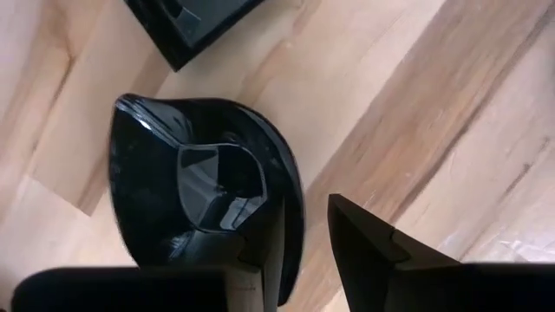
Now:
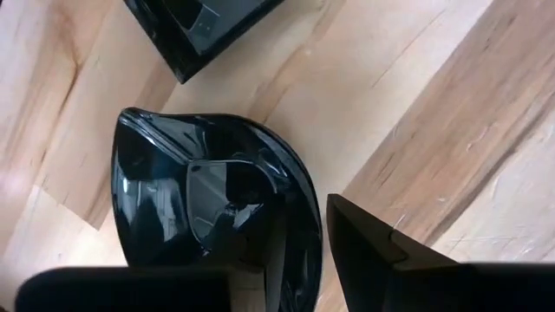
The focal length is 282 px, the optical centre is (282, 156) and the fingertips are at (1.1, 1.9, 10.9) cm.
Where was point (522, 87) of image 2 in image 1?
[470, 75]
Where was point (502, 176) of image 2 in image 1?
[457, 151]
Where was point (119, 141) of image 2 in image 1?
[116, 126]
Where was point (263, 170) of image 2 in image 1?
[250, 152]
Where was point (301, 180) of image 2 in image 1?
[287, 161]
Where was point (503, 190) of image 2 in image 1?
[458, 163]
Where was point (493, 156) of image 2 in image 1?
[450, 134]
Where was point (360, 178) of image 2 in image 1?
[337, 157]
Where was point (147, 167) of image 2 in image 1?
[142, 151]
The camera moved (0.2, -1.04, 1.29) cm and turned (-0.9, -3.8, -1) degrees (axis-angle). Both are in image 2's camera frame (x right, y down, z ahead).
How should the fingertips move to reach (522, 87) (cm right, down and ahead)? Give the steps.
In image 1: (470, 75)
Lens distortion: small
With the camera's turn undone = (470, 75) rotated by (0.9, 3.8, 1) degrees = (501, 70)
Parallax in x = 501 - 522 = -21 px
Pixels from centre = 501 - 282 = 219 px
Depth = (focal length * move right - pixels from centre * move ahead) / parallax = (282 * 0.2 - 219 * 1.29) / (-21) = (56.4 - 282.51) / (-21) = -226.11 / (-21) = 10.8 cm
Right of the camera = (x - centre x) * depth / focal length = (522 - 282) * 10.8 / 282 = 9.2 cm
Down from the camera = (y - centre y) * depth / focal length = (87 - 156) * 10.8 / 282 = -2.6 cm
Offset = (right, down, depth) - fingertips = (9.2, -2.6, 10.8) - (1.1, 1.9, 10.9) = (8.1, -4.5, -0.1) cm
Between the fingers? no
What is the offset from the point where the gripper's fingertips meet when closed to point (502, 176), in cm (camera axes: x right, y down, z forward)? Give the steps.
In image 1: (457, 151)
Lens distortion: small
With the camera's turn undone = (457, 151) rotated by (0.9, 3.8, 1) degrees = (484, 150)
Parallax in y = 150 - 176 = -26 px
Pixels from centre = 150 - 156 = -6 px
Depth = (focal length * move down - pixels from centre * move ahead) / parallax = (282 * (-1.04) - (-6) * 1.29) / (-26) = (-293.28 - (-7.74)) / (-26) = -285.54 / (-26) = 11.0 cm
Right of the camera = (x - centre x) * depth / focal length = (502 - 282) * 11.0 / 282 = 8.6 cm
Down from the camera = (y - centre y) * depth / focal length = (176 - 156) * 11.0 / 282 = 0.8 cm
Offset = (right, down, depth) - fingertips = (8.6, 0.8, 11.0) - (1.1, 1.9, 10.9) = (7.5, -1.1, 0.1) cm
Between the fingers? no
